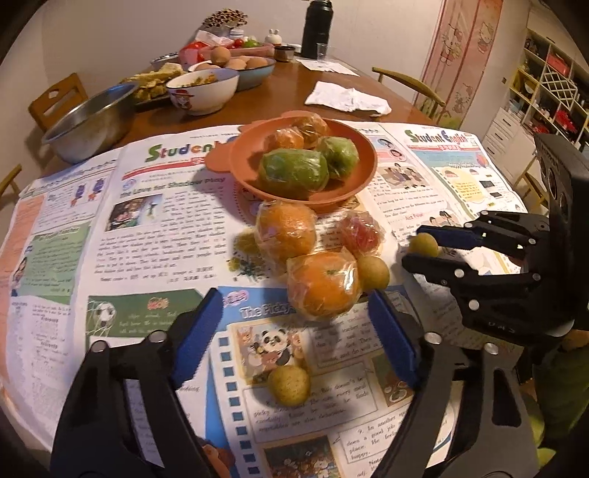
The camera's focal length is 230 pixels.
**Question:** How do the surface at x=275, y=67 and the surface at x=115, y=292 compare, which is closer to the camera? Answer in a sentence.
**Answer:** For the surface at x=275, y=67 versus the surface at x=115, y=292, closer to the camera is the surface at x=115, y=292.

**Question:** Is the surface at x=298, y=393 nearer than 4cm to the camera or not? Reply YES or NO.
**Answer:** NO

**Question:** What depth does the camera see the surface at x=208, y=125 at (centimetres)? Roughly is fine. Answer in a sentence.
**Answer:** From the look of it, the surface at x=208, y=125 is 27cm from the camera.

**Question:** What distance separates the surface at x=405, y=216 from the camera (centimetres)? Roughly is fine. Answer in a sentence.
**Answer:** From the look of it, the surface at x=405, y=216 is 20cm from the camera.

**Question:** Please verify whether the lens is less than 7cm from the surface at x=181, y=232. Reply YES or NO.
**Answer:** NO

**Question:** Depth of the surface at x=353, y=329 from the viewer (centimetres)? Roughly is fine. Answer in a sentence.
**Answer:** The photo places the surface at x=353, y=329 at a depth of 13cm.

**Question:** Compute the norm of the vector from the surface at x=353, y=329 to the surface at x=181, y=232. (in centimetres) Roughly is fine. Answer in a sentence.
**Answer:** The straight-line distance between the surface at x=353, y=329 and the surface at x=181, y=232 is 14cm.

